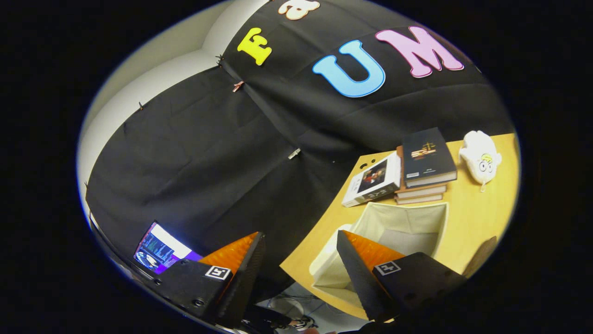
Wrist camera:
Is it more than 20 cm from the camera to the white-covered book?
yep
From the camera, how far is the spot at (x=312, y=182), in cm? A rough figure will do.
109 cm
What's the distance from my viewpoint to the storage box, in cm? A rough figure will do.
30 cm
